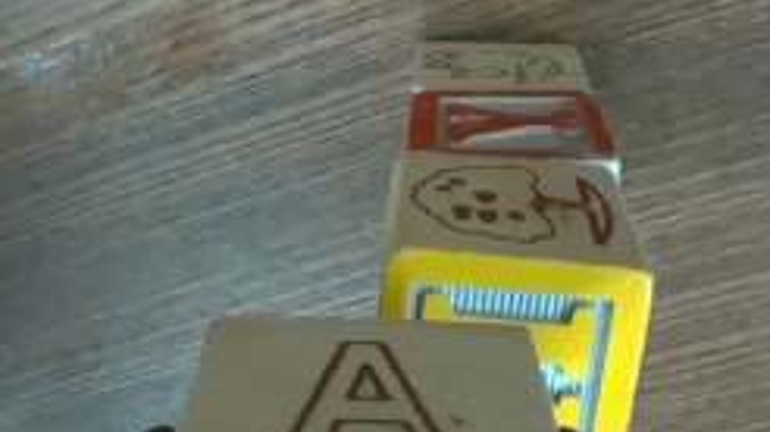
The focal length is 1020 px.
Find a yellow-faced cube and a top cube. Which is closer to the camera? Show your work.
Yellow-faced cube: pixel (511, 233), depth ~ 11.7 cm
Top cube: pixel (461, 64), depth ~ 18.1 cm
Comparison: 11.7 < 18.1
Closer: yellow-faced cube
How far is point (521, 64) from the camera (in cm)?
18.0
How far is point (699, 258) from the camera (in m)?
0.207
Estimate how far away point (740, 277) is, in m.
0.208
